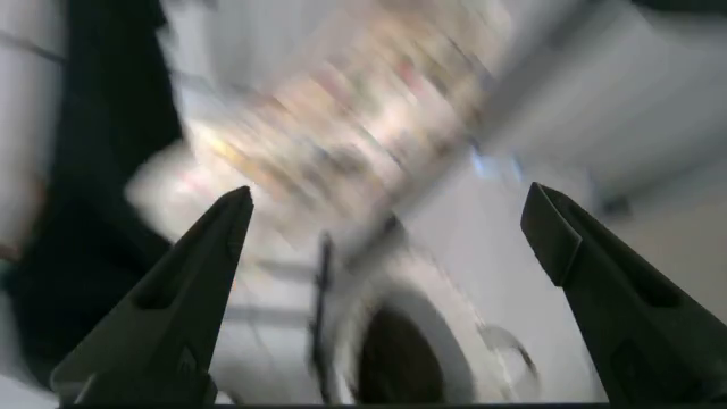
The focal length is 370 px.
Would you say the surface at 668,90 sits under 1.9m away from the camera? True or false? true
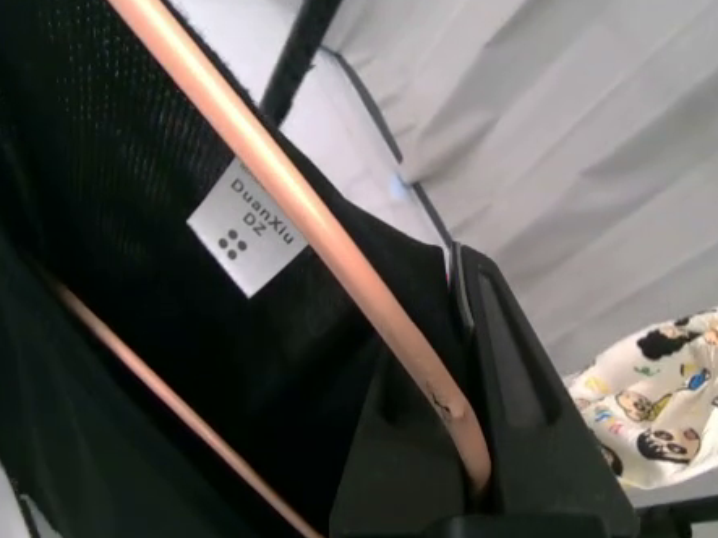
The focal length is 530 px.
Would you say the surface at 710,54 sits under 0.4m away from the camera? True or false? false
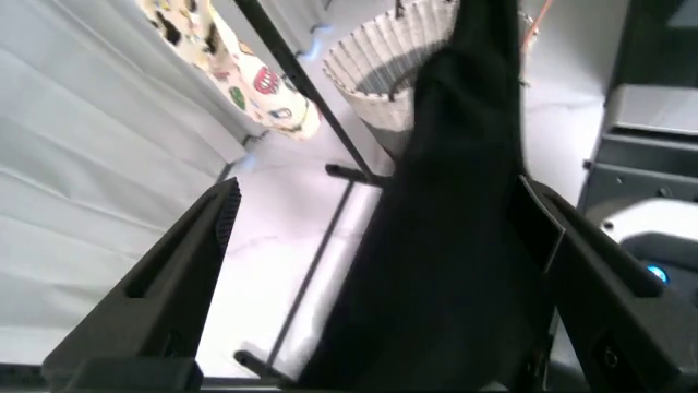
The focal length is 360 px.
Would you say the surface at 117,183 sits under 0.6m away from the camera? True or false? false
